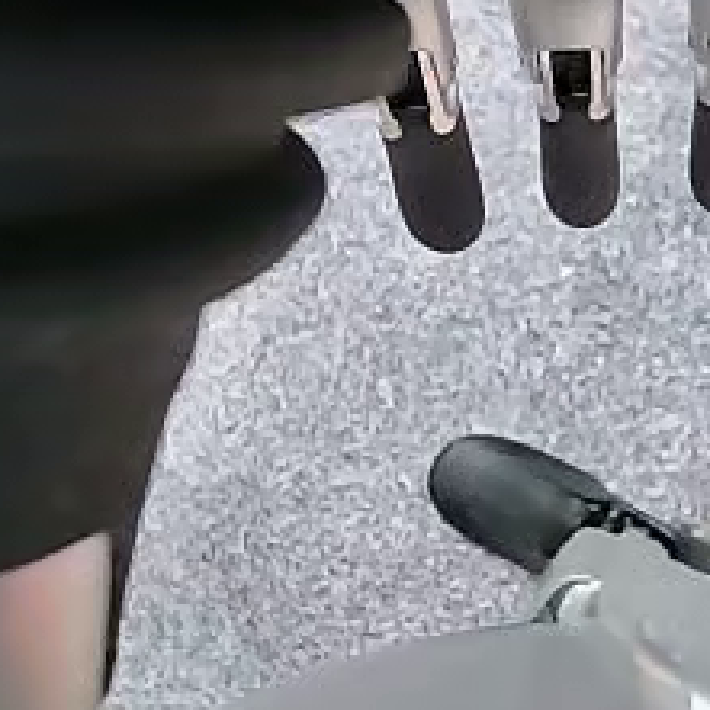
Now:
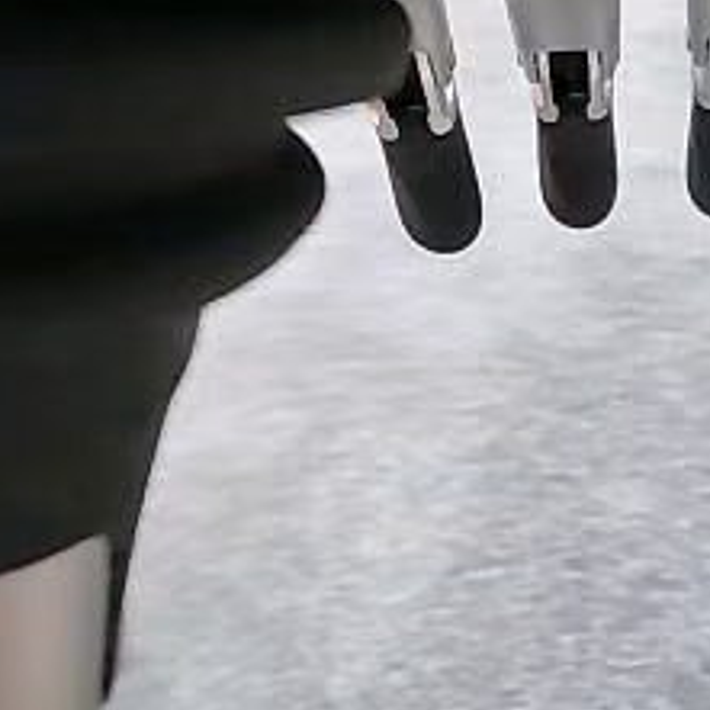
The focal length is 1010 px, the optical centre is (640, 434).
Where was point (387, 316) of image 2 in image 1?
hidden
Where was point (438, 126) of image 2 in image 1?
on the gripper
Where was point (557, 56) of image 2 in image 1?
on the gripper
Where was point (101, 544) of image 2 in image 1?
on the gripper
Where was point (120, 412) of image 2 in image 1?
on the gripper
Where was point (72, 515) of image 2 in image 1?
on the gripper
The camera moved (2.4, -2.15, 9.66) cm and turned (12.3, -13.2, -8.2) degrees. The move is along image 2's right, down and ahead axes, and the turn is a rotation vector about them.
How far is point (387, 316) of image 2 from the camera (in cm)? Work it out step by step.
Same point in image 1: hidden, so can't triangulate
Estimated depth ≈ 63.7 cm
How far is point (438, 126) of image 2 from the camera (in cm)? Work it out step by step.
Same point in image 1: it moves with the camera, so can't triangulate
Estimated depth ≈ 15.3 cm
